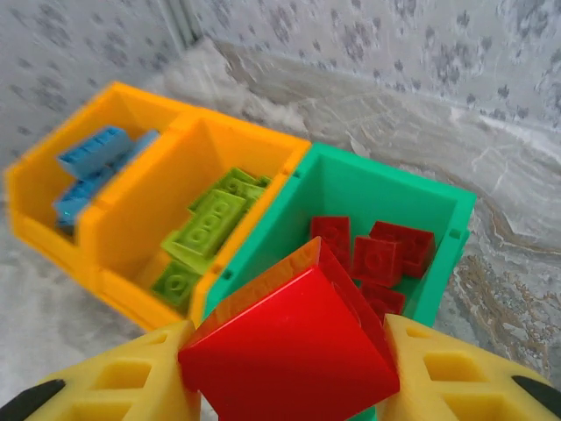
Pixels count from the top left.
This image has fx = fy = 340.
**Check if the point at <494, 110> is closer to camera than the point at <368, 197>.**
No.

